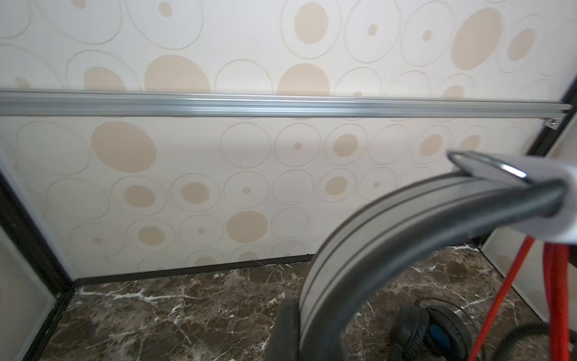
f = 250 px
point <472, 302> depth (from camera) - 64.0 cm.
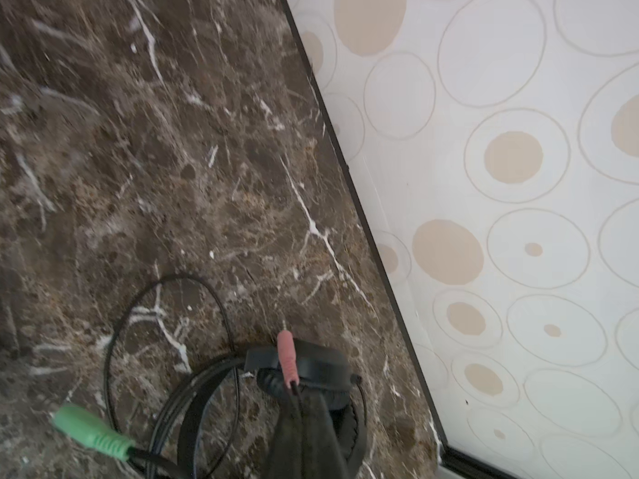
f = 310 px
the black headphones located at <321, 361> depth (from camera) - 30.5 cm.
